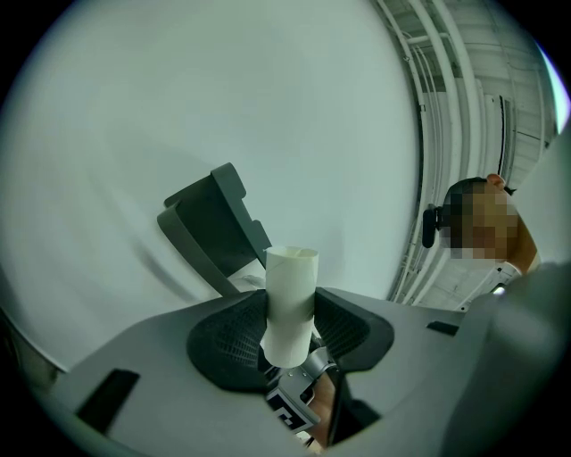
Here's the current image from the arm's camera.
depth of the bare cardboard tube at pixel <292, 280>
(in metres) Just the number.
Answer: 0.082
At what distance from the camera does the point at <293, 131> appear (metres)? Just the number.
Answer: 0.208
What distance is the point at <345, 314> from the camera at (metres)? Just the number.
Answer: 0.059
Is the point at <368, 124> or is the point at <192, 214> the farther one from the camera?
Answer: point at <368, 124>
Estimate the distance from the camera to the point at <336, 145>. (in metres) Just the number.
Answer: 0.270
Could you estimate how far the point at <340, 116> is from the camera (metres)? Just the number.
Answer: 0.251
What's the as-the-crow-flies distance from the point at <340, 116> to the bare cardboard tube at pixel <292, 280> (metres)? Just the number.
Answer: 0.362
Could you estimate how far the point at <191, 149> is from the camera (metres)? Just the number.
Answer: 0.141
